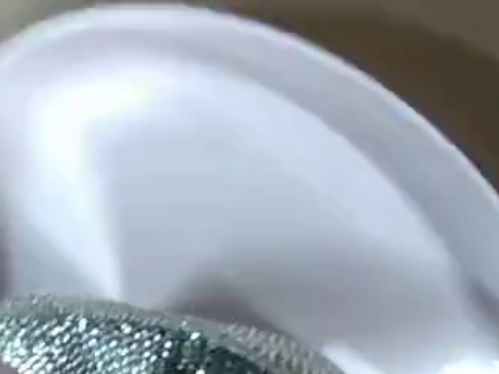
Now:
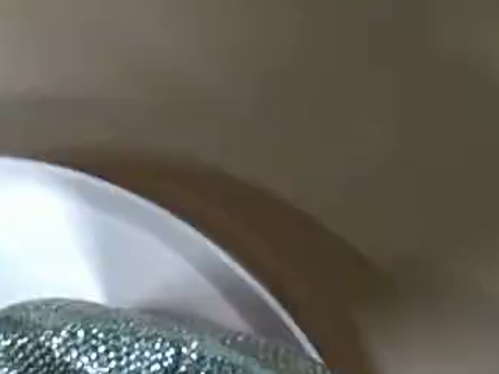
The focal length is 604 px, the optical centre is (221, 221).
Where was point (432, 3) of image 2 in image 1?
out of view
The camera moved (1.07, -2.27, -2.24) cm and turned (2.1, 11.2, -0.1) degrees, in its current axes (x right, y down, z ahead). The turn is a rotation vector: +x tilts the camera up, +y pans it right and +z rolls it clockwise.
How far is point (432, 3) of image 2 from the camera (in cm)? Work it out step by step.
In image 1: out of view, so can't triangulate
Depth: about 12.6 cm
